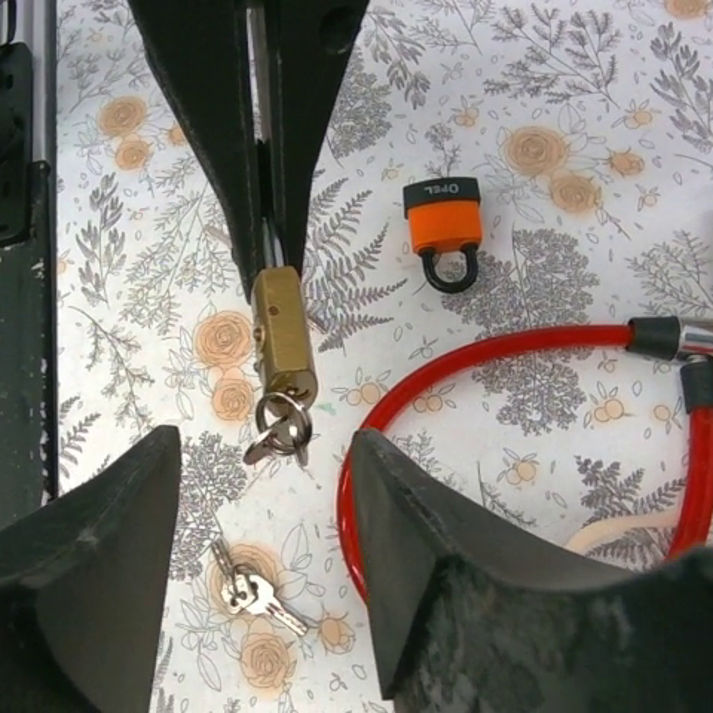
How far forward of the tool tip is the key at <265, 605>, along the tool axis, in millimetres? Reply in plain English.

The forward distance from the fingertips along the approach axis to the key at <265, 605> is 39 mm.

How far in front of the end effector tip, along its axis, is the orange padlock, in millimetres? Reply in plain English.

In the pointing direction, the distance still to close between the jaws and the orange padlock is 245 mm.

Work out how far left or right the orange padlock is from the claw. Use millimetres. Reply in plain English.

Lining my fingers up with the orange padlock takes a sideways move of 108 mm right.

